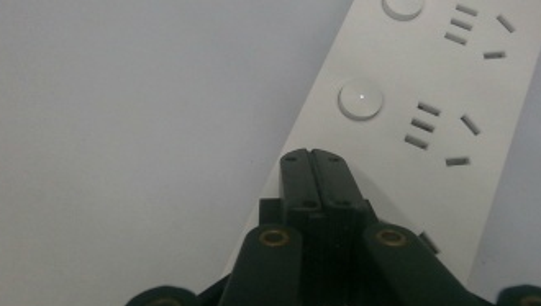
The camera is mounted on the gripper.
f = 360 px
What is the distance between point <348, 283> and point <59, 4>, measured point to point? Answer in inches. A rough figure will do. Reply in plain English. The vector from point <348, 283> to point <59, 4> has a length of 7in.
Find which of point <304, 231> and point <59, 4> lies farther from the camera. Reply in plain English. Between point <304, 231> and point <59, 4>, the object deeper in the scene is point <59, 4>.
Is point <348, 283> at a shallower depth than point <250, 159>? Yep
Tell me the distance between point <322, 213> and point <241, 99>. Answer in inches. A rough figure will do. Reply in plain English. Measured point to point, point <322, 213> and point <241, 99> are 4in apart.
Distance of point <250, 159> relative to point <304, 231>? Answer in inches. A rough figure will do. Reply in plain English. Measured point to point, point <304, 231> and point <250, 159> are 3in apart.
